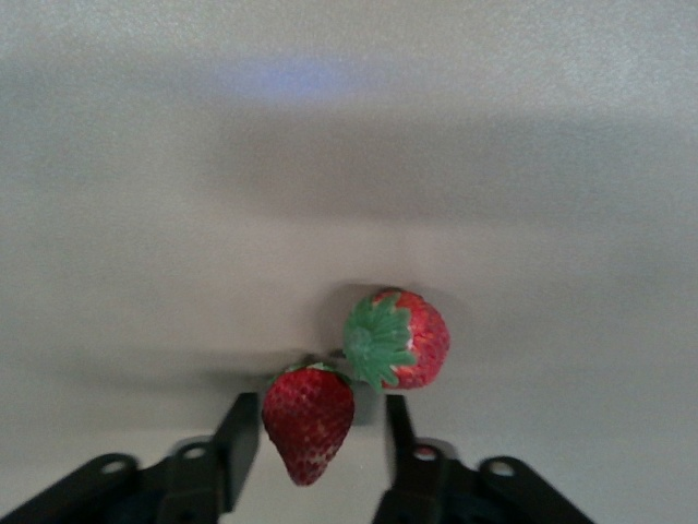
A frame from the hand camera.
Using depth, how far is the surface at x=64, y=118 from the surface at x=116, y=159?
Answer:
0.016m
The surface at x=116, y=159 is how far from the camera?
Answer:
0.122m
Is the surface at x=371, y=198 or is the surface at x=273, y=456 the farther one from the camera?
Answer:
the surface at x=273, y=456
